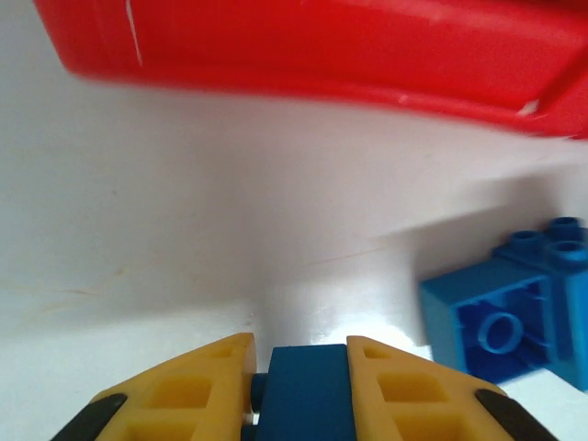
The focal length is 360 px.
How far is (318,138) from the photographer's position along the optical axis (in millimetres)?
111

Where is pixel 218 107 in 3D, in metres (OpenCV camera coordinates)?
(-0.022, -0.033, 0.105)

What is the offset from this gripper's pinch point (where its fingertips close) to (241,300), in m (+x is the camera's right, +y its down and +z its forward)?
(-0.019, -0.009, 0.023)

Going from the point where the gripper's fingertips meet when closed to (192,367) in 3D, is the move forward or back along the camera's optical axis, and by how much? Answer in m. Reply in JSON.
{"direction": "back", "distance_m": 0.020}

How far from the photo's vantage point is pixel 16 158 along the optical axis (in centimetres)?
9.8

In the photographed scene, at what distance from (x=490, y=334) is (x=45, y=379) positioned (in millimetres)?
139

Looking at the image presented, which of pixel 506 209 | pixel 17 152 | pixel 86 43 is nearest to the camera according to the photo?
pixel 86 43

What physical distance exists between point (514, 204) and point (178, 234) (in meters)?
0.115

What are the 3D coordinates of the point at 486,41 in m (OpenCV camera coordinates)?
(0.038, -0.035, 0.071)

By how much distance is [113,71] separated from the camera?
0.071 meters

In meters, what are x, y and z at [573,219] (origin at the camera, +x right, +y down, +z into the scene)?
(0.096, 0.000, 0.122)

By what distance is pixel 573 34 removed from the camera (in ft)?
0.236

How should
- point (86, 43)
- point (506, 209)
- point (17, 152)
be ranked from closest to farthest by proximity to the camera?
1. point (86, 43)
2. point (17, 152)
3. point (506, 209)

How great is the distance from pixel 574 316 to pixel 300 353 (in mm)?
79

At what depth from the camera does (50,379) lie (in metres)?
0.110

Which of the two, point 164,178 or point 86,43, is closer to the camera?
point 86,43

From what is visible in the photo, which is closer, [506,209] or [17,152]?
[17,152]

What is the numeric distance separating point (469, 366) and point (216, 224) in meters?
0.090

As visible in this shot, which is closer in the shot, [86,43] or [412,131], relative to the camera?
[86,43]

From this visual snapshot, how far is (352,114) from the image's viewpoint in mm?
112

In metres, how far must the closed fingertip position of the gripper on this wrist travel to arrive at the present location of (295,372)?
0.013

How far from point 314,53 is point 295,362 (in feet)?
0.221

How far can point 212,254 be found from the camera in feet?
0.367

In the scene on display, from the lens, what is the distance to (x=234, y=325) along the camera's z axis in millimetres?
117

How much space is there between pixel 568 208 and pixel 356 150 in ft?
0.277

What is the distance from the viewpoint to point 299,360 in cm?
8.4

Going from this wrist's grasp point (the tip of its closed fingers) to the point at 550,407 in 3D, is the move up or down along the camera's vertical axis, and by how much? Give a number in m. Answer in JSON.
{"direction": "down", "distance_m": 0.042}
